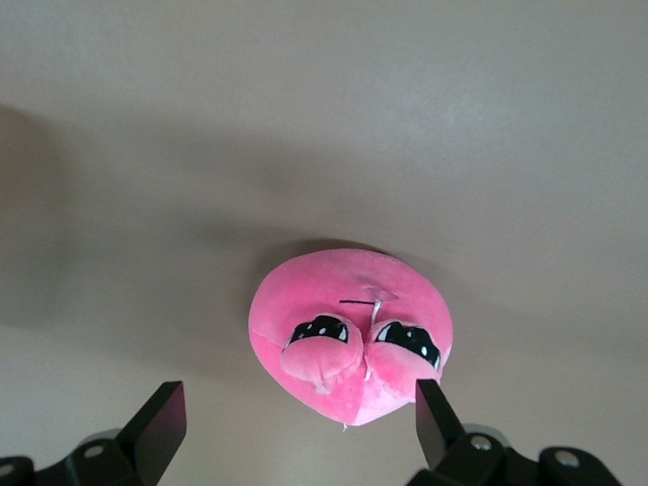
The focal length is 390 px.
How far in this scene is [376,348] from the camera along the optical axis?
10.40 inches

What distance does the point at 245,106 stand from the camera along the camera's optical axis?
378 millimetres

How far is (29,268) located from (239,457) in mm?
341

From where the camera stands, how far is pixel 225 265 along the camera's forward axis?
42.8 cm

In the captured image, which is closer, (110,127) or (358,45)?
(358,45)

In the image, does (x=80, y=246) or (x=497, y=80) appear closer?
(x=497, y=80)

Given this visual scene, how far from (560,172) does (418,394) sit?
32.7 cm

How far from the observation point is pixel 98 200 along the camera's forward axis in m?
0.413

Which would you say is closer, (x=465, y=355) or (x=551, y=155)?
(x=551, y=155)

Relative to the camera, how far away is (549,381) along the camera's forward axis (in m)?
0.448

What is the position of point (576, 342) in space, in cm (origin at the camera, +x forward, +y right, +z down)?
(43.2, 27.8, 10.9)

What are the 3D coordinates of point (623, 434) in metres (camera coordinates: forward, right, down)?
(0.463, 0.353, 0.227)

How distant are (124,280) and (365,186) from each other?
28.8 cm

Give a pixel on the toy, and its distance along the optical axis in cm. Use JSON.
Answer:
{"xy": [349, 328], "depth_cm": 27.0}

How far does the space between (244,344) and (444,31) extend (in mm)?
383

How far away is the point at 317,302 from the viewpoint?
31.2cm

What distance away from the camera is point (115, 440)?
0.114m

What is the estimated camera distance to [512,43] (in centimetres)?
34.8
